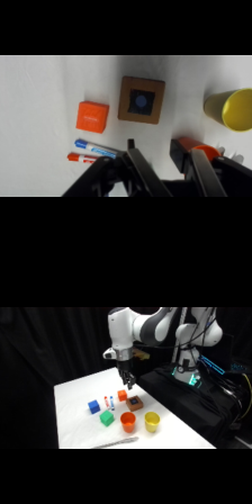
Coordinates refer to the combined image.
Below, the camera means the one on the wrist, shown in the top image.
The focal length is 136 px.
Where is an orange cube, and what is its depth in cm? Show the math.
Pixel: (92, 116)
Endpoints: (89, 131), (94, 102)
Span in the image = sqrt((94 - 89)^2 + (131 - 102)^2) = 29 px
Physical span ≈ 6.1 cm
Depth = focal length * physical span / span in the image = 136 * 6.1 / 29 = 28.6 cm
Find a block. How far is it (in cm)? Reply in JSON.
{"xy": [142, 100], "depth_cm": 28.7}
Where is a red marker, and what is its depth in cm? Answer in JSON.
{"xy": [81, 157], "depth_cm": 34.4}
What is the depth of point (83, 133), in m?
0.341
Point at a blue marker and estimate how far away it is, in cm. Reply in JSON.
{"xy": [96, 148], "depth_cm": 33.8}
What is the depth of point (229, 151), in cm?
35.3
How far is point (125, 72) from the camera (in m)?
0.309
